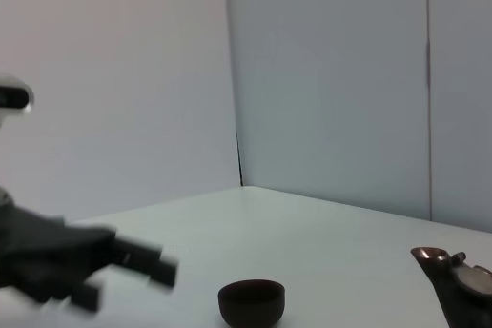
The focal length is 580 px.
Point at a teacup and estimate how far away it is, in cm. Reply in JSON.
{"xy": [252, 305], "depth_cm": 41.7}
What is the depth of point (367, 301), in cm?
47.1
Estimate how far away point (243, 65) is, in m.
0.927
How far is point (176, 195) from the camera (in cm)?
93.6
